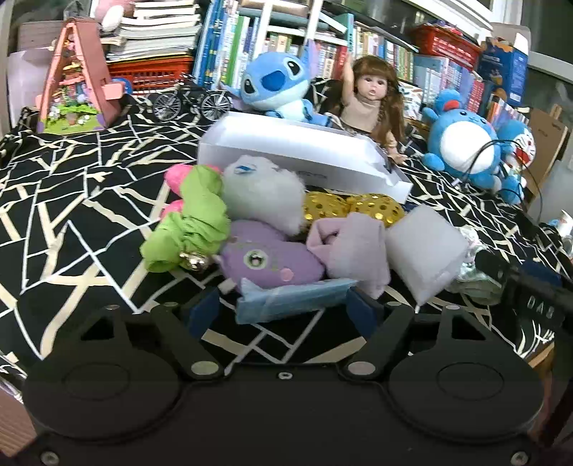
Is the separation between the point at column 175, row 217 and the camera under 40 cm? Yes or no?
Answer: Yes.
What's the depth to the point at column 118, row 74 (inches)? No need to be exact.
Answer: 18 in.
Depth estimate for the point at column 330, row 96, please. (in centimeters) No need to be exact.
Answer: 58 cm.
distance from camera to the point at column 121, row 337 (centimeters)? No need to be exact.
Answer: 7 cm.
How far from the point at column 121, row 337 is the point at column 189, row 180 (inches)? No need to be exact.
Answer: 5 in.
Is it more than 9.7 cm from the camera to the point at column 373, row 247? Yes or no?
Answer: Yes.
